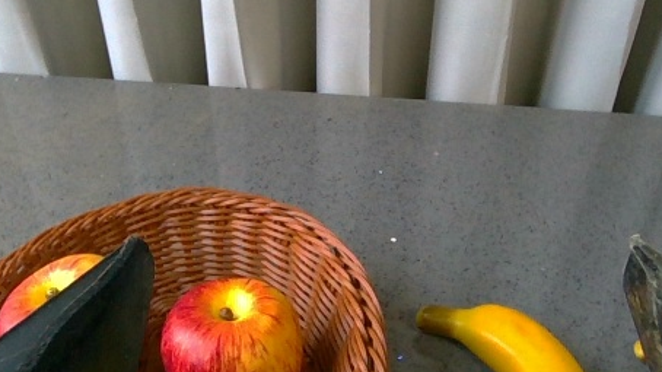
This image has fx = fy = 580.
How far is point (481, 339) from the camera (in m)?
0.361
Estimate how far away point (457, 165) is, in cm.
57.0
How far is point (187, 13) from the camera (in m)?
0.691
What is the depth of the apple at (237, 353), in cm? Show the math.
True size ≈ 7.2 cm
Opposite edges: (161, 353), (302, 353)
Apparent size = 302 − 161 = 141 px
Distance from the camera = focal length × true size ÷ apparent size = 580 × 7.2 ÷ 141 = 29.6 cm
